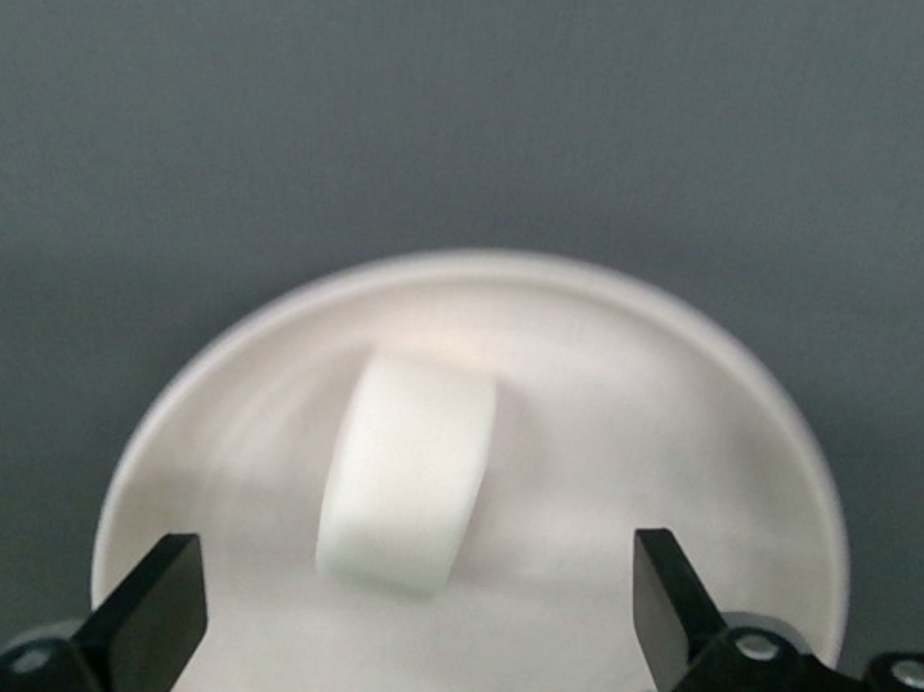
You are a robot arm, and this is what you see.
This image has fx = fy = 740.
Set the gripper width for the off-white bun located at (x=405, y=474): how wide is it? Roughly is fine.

That'd be about 4 cm.

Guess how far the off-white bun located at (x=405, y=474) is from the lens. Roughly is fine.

18 cm from the camera.

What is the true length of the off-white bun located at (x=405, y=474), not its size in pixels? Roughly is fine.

About 6 cm.

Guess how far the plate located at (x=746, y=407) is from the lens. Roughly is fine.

19 cm, roughly.

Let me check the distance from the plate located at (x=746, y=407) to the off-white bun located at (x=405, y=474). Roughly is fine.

Roughly 9 cm.

